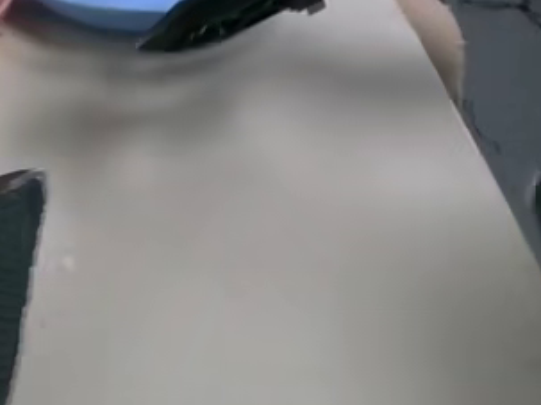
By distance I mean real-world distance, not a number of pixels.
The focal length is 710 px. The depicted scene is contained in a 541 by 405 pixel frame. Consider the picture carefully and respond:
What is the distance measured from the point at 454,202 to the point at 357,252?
58 mm

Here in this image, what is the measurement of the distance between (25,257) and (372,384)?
6.79 inches

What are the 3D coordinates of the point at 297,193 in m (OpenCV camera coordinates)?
(0.011, -0.004, 0.313)

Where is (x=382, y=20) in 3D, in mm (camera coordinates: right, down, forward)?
(70, -115, 440)

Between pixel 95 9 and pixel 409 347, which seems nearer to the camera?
pixel 409 347

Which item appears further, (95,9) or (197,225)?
(95,9)

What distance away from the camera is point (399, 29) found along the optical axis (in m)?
0.433

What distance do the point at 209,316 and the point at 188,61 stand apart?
0.179 meters

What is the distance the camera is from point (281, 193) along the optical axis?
0.312 metres

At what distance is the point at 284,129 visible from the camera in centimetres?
34.7

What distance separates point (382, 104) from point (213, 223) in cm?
12.7

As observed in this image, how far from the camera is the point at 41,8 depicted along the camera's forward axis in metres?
0.421

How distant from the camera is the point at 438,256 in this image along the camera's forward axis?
292 mm

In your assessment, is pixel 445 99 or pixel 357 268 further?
pixel 445 99

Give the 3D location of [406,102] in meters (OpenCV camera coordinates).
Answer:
(0.071, -0.053, 0.373)

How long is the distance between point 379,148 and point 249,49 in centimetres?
10.8

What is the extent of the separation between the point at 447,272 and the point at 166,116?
0.501 ft

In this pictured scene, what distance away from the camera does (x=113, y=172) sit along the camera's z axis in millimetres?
314

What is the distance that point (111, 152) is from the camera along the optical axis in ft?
1.066

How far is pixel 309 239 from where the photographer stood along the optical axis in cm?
29.3

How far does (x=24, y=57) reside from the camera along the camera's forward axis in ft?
1.245
